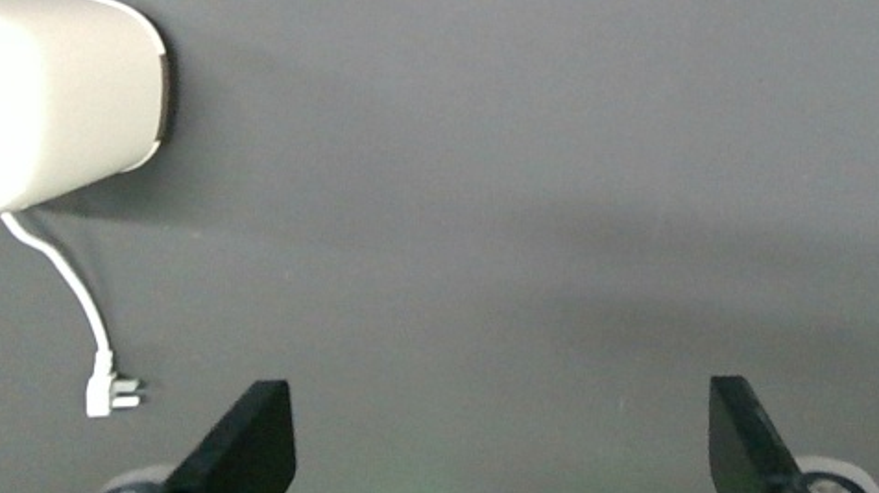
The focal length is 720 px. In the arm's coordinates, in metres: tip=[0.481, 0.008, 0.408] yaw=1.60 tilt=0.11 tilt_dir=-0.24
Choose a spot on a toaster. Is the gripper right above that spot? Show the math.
Toaster: pixel (56, 93)
Spot straight below the gripper: (550, 131)
Gap right in the picture ≈ -0.297 m
Gap up in the picture ≈ 0.054 m
Picture right, in the arm's axes = (cos(yaw), sin(yaw)) = (cos(1.60), sin(1.60)) = (-0.029, 1.000)
Picture up, in the arm's axes = (-sin(yaw), cos(yaw)) = (-1.000, -0.029)
Move = gap right × picture right + gap up × picture up = -0.297 × (-0.029, 1.000) + 0.054 × (-1.000, -0.029) = (-0.045, -0.299) m
Target = tip + move = (0.481, 0.008) + (-0.045, -0.299) = (0.436, -0.291) m
Distance to move = √((-0.045)² + (-0.299)²) = 0.302 m
Lined up (within 0.02 m)? 0.302 ≥ 0.02, so no
